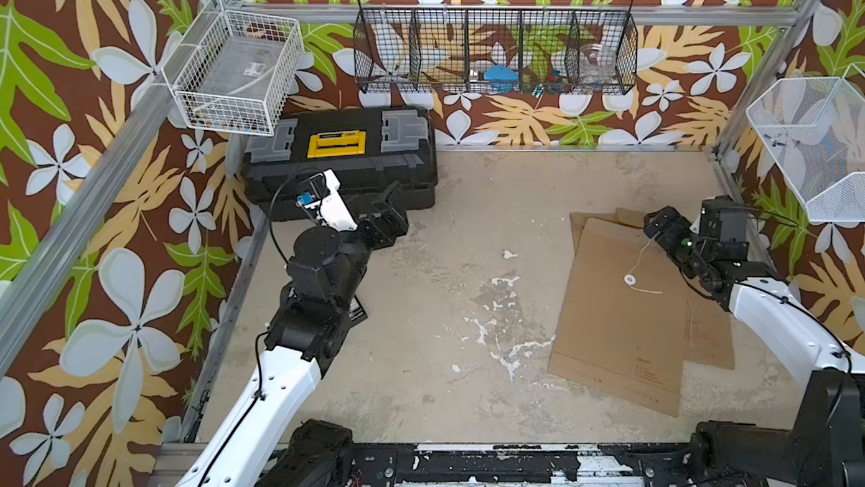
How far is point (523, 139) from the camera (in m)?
1.253
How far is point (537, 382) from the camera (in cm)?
85.2
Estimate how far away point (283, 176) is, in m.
0.951
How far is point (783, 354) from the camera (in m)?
0.520
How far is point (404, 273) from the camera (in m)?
0.992
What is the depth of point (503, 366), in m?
0.869
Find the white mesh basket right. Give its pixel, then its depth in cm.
(817, 129), 90.5 cm
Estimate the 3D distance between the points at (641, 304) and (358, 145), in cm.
68.9
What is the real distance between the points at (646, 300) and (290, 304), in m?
0.695
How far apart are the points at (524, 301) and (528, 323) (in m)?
0.048
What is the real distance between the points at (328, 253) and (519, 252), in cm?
56.3
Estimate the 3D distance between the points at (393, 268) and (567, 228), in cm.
40.9
